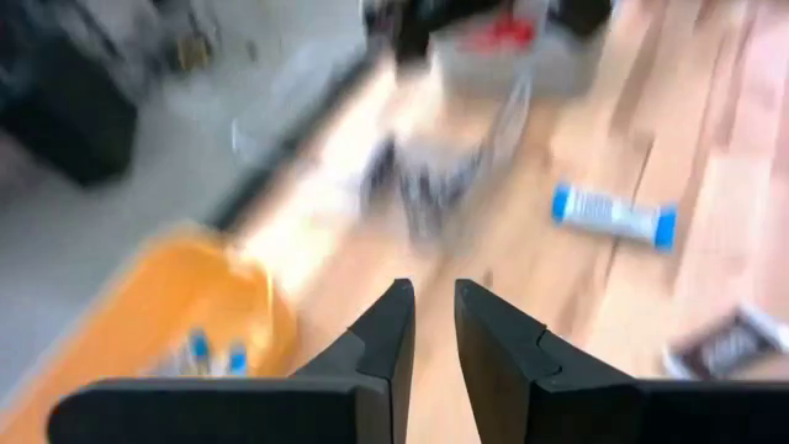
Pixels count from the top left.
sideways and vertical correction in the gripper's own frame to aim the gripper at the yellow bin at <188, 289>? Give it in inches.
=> Left: 8.1 inches, then down: 4.9 inches
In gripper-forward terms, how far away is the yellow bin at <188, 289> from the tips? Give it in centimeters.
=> Roughly 22.7 centimeters
